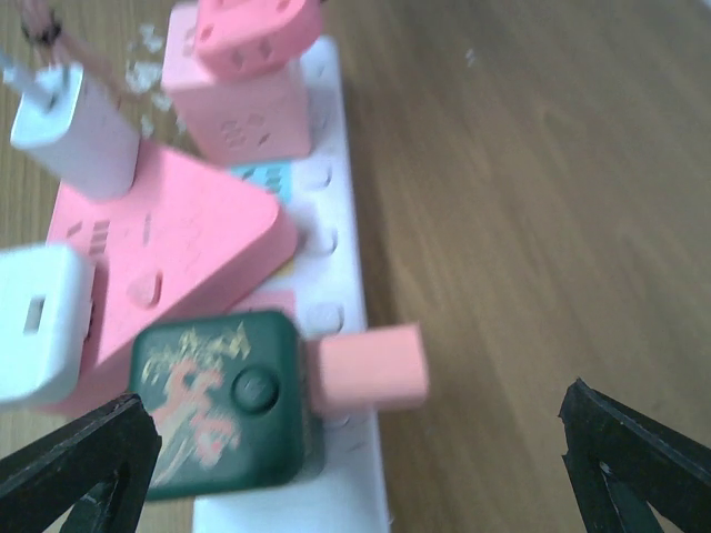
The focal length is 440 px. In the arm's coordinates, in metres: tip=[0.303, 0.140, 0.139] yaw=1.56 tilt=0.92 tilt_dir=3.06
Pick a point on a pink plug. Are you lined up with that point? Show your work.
Pink plug: pixel (373, 369)
Where the gripper would land if lowered straight down: (339, 448)
Error right in the image ≈ 0.010 m
Error up in the image ≈ 0.023 m
Image right, in the arm's axes = (cos(yaw), sin(yaw)) = (cos(1.56), sin(1.56)) = (0.011, 1.000)
Image up, in the arm's axes = (-sin(yaw), cos(yaw)) = (-1.000, 0.011)
Move = error right * image right + error up * image up = 0.010 * (0.011, 1.000) + 0.023 * (-1.000, 0.011) = (-0.023, 0.010) m
New position = tip + move = (0.303, 0.140) + (-0.023, 0.010) = (0.280, 0.150) m
Distance to move = sqrt((-0.023)^2 + 0.010^2) = 0.025 m
Lined up (within 0.02 m)? 0.025 >= 0.02, so no
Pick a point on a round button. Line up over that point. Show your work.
Round button: pixel (256, 391)
Where the gripper would land if lowered straight down: (339, 448)
Error right in the image ≈ -0.028 m
Error up in the image ≈ 0.014 m
Image right, in the arm's axes = (cos(yaw), sin(yaw)) = (cos(1.56), sin(1.56)) = (0.011, 1.000)
Image up, in the arm's axes = (-sin(yaw), cos(yaw)) = (-1.000, 0.011)
Move = error right * image right + error up * image up = -0.028 * (0.011, 1.000) + 0.014 * (-1.000, 0.011) = (-0.014, -0.028) m
New position = tip + move = (0.303, 0.140) + (-0.014, -0.028) = (0.289, 0.112) m
Distance to move = sqrt((-0.014)^2 + (-0.028)^2) = 0.031 m
Lined up to begin with (within 0.02 m)? 0.031 >= 0.02, so no
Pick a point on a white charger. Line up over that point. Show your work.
White charger: pixel (46, 278)
Where the gripper would land if lowered straight down: (339, 448)
Error right in the image ≈ -0.117 m
Error up in the image ≈ 0.060 m
Image right, in the arm's axes = (cos(yaw), sin(yaw)) = (cos(1.56), sin(1.56)) = (0.011, 1.000)
Image up, in the arm's axes = (-sin(yaw), cos(yaw)) = (-1.000, 0.011)
Move = error right * image right + error up * image up = -0.117 * (0.011, 1.000) + 0.060 * (-1.000, 0.011) = (-0.061, -0.116) m
New position = tip + move = (0.303, 0.140) + (-0.061, -0.116) = (0.242, 0.024) m
Distance to move = sqrt((-0.061)^2 + (-0.116)^2) = 0.131 m
Lined up to begin with (within 0.02 m)? 0.131 >= 0.02, so no
